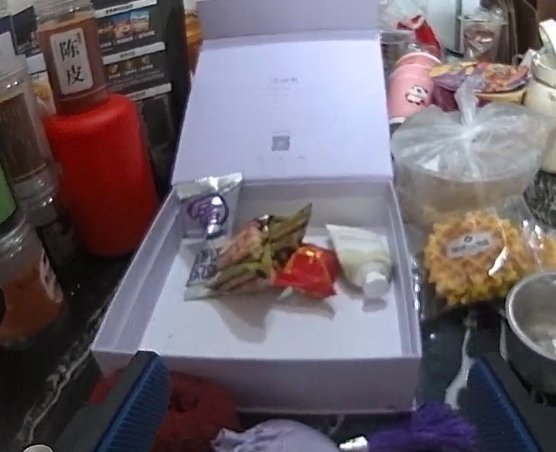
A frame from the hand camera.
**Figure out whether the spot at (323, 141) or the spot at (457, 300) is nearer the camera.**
spot at (457, 300)

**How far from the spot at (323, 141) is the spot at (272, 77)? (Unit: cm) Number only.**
11.0

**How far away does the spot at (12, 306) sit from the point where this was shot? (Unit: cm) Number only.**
35.5

